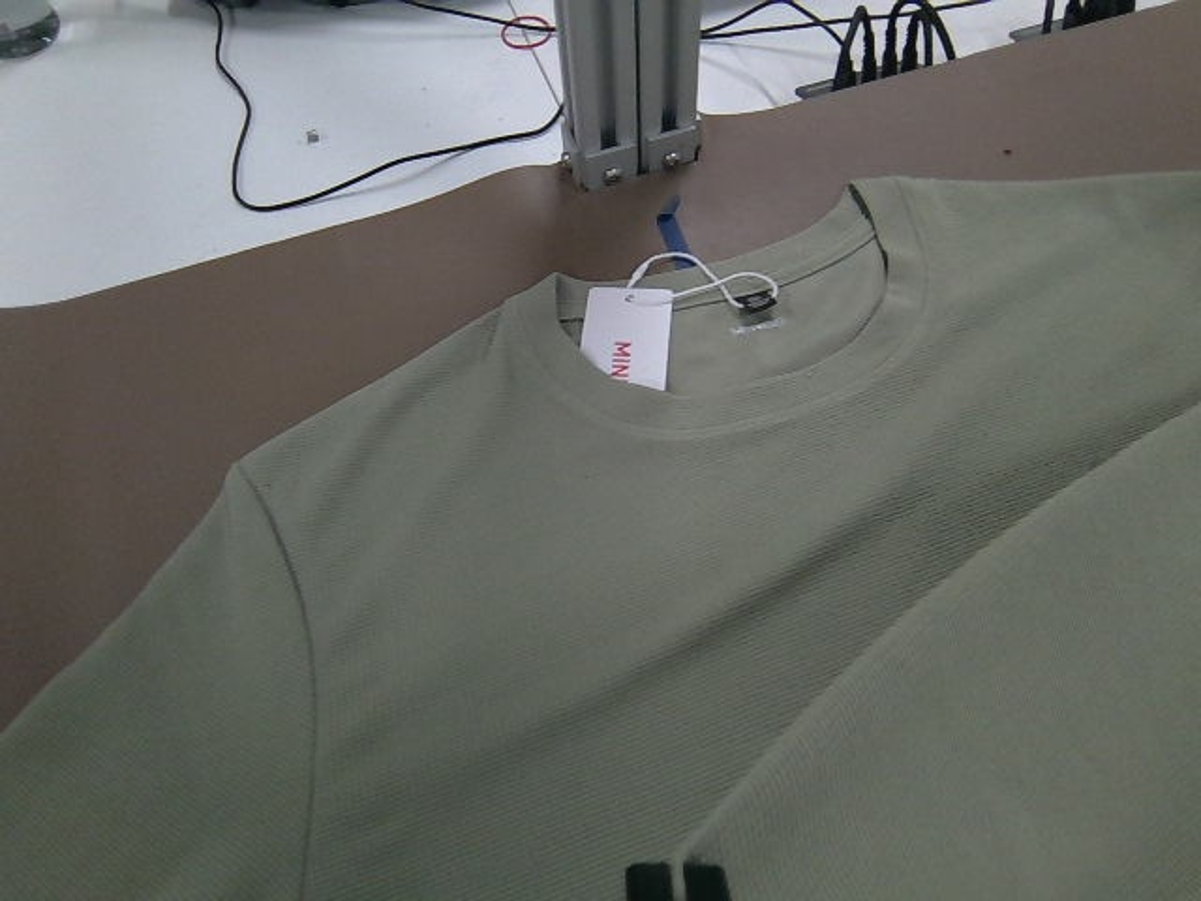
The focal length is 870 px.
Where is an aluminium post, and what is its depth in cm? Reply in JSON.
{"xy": [629, 85], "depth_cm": 40.5}
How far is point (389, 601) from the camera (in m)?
0.340
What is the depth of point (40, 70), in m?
0.714
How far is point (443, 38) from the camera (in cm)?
71.0
